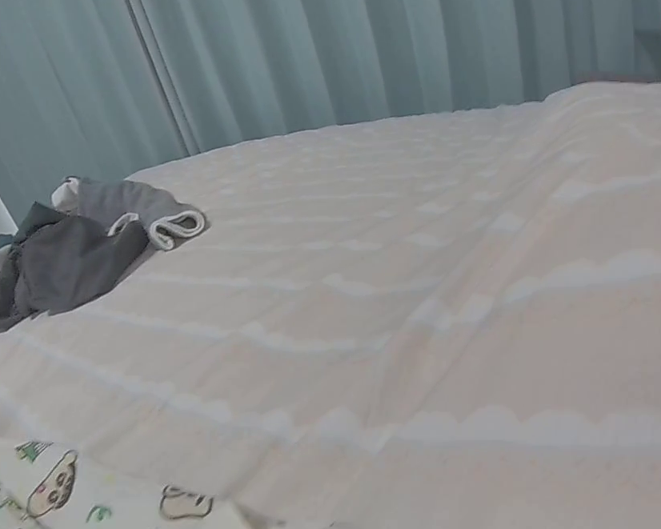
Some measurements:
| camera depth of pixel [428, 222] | 422 millimeters |
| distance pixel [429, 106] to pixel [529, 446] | 1363 millimeters |
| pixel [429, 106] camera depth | 1350 millimeters |
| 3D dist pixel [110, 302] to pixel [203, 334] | 226 millimeters |
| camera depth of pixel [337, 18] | 1304 millimeters |
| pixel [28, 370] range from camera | 407 millimeters |
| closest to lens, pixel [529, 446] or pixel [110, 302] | pixel [529, 446] |
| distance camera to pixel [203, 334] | 356 millimeters |
